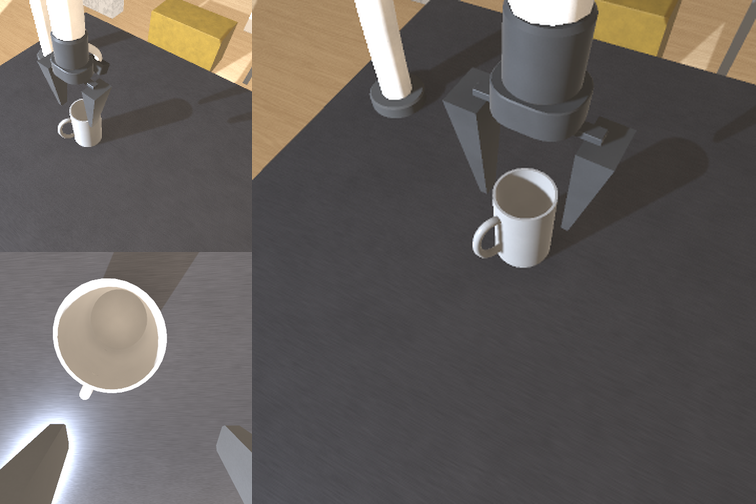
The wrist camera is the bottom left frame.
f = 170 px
Input: am i left of the mug
Reply YES or NO.
Output: NO.
Input: what's the forward distance to the mug from the fingertips along the approach axis
A rough figure will do.
Output: About 146 millimeters.
Input: How far is the mug from the tool's pointing line, up or down, in the wrist camera image? A rough figure will do.
Output: Up: 24 millimeters.
